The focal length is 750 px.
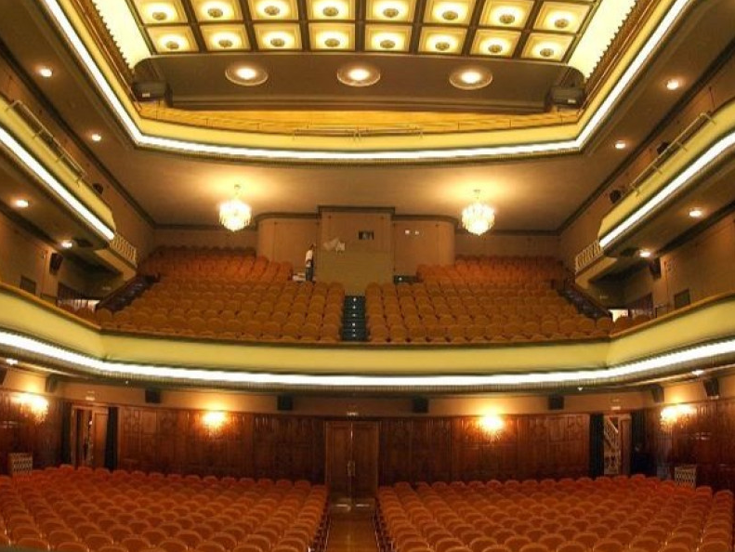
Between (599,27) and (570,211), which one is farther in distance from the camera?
(570,211)

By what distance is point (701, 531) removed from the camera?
24.2 ft

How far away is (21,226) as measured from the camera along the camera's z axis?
527 inches

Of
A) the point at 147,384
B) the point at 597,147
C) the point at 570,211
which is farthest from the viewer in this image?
the point at 570,211

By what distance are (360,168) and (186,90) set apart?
14.7 feet

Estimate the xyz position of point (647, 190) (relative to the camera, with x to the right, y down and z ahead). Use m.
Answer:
(4.59, -1.41, 12.27)

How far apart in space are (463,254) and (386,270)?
10.1ft

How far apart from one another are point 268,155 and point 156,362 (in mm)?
5548

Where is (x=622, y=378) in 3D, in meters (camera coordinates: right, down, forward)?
(3.93, 1.59, 11.56)

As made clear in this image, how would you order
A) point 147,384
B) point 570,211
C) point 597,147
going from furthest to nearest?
point 570,211 → point 597,147 → point 147,384

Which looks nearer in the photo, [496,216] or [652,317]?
[652,317]

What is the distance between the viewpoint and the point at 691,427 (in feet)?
40.0

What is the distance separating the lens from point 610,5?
13.4 m

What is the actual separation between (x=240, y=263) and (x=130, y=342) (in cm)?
691

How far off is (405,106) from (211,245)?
6882 mm

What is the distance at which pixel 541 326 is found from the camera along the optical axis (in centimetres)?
1380

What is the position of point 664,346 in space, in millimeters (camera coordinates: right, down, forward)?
(4052, 956, 10199)

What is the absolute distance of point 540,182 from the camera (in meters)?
16.6

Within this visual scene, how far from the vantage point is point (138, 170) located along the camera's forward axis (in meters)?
16.2

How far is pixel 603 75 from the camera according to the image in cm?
1400

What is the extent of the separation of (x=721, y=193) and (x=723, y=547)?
6576mm

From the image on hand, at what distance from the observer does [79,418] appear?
46.8 feet

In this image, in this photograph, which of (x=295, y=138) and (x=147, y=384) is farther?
(x=295, y=138)
